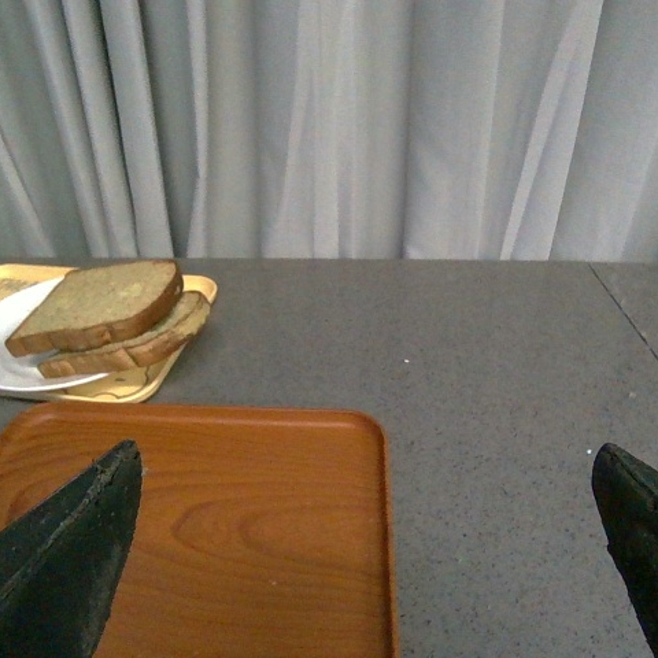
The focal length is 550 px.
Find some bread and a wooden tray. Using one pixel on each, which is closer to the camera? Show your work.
Bread: pixel (100, 307), depth ≈ 46.7 cm
Wooden tray: pixel (259, 558), depth ≈ 34.5 cm
Comparison: 34.5 < 46.7
Closer to the camera: wooden tray
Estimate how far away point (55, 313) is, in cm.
47.1
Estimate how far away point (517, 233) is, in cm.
65.9
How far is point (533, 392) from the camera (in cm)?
48.0
